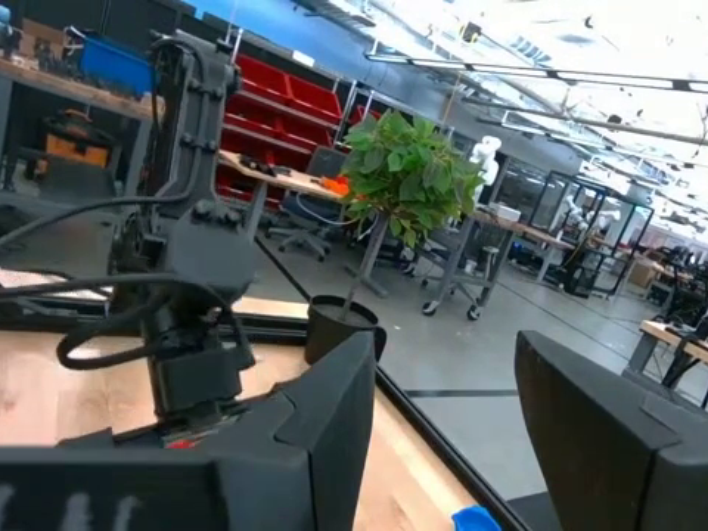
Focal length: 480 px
Give me the range from the camera to the spot at pixel x=450, y=342. Use feet. Reply in plain English. It's roughly 11.3 feet from the lens.
i need the depth for the spot at pixel x=378, y=457
Use feet. Reply in plain English. Somewhere near 2.0 feet.
From the camera's viewpoint, is the spot at pixel x=92, y=248 closer in than the spot at pixel x=620, y=235? Reply YES or NO. YES.
Based on this photo, what's the distance between the spot at pixel x=651, y=233 and the spot at pixel x=378, y=457? Use feet. Reply in plain English. ~18.1 feet
Say which is nearer to the lens: the spot at pixel x=111, y=43 or the spot at pixel x=651, y=233. Reply in plain English. The spot at pixel x=111, y=43 is closer to the camera.
